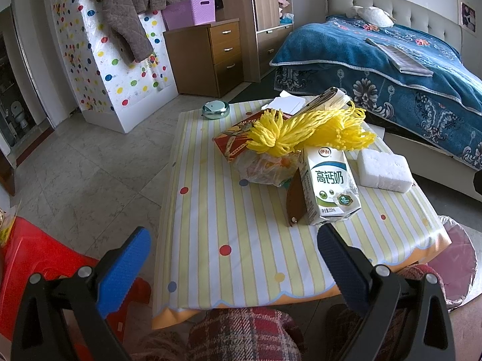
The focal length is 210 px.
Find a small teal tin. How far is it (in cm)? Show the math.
Pixel: (216, 110)
Edges: (202, 110), (229, 110)
Size in the image = 229 - 202 = 27 px
Real size ≈ 6.4 cm
Depth = focal length · real size / size in the image = 210 · 6.4 / 27 = 49.8 cm
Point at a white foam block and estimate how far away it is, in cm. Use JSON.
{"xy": [384, 171], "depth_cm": 26.2}
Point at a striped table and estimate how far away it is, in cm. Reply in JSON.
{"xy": [234, 247], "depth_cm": 24.5}
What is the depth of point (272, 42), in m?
1.596
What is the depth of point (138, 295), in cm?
56.0
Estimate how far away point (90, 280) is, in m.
0.057
